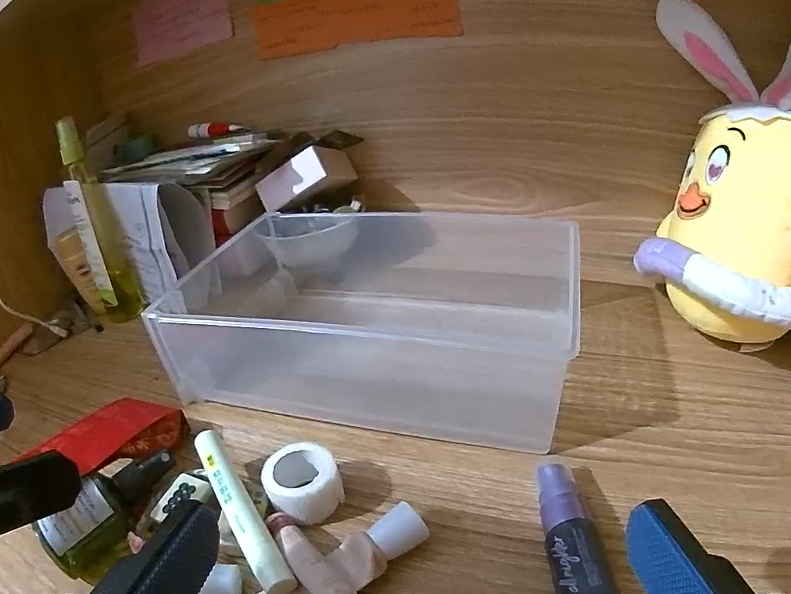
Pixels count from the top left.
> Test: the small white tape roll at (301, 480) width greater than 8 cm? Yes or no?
No.
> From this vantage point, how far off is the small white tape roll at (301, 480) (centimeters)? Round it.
24 cm.
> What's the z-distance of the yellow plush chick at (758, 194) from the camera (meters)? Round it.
0.23 m.
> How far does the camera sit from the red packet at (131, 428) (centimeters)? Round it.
26 cm.
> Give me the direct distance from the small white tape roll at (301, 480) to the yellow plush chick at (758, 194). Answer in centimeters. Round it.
31 cm.
